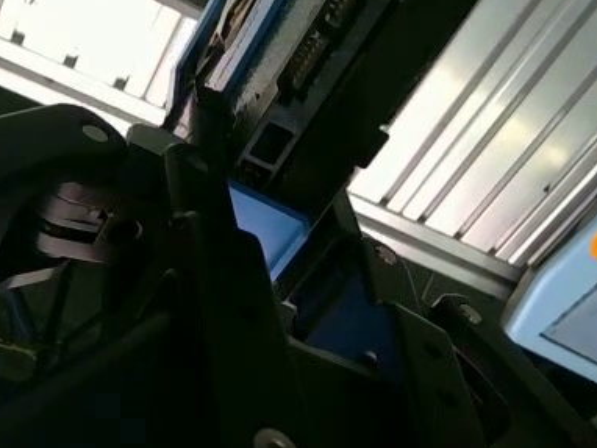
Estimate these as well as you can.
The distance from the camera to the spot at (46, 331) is 131.2 cm.
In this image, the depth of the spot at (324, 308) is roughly 13.0 cm.
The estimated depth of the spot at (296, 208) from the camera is 13.2 cm.
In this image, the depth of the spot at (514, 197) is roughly 55.2 cm.
